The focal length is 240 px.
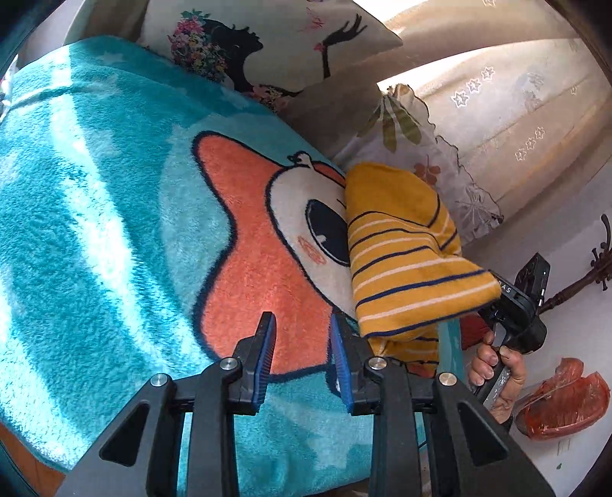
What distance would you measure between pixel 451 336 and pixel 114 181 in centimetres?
74.0

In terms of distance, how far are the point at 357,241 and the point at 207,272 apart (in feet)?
0.678

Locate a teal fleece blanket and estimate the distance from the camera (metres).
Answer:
(115,230), 0.128 metres

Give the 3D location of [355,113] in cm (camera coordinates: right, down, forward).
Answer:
(9.8, -27.5, 38.5)

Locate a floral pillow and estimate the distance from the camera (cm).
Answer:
[440, 164], 39.5 cm

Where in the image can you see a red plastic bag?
[565,402]

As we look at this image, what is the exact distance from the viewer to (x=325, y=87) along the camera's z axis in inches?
13.80

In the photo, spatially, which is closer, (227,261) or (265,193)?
(227,261)

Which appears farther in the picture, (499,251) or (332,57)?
(499,251)

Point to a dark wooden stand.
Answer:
(597,263)

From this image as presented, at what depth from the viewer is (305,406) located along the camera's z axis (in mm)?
173

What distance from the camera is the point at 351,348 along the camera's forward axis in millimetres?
87

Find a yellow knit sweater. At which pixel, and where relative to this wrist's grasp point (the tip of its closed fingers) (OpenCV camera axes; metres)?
[402, 259], offset (0.115, -0.031, 0.128)

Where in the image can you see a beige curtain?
(517, 96)

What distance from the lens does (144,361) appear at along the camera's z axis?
0.111 metres

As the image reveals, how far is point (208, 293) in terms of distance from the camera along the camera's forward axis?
166 mm

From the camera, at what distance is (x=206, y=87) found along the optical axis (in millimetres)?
272

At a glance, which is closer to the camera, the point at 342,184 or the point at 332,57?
the point at 332,57

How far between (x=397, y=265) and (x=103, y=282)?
281mm

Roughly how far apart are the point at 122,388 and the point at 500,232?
35.01 inches

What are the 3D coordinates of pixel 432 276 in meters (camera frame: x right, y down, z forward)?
(0.141, 0.022, 0.232)

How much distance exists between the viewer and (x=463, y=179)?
44.4cm

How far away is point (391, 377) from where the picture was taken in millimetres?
67
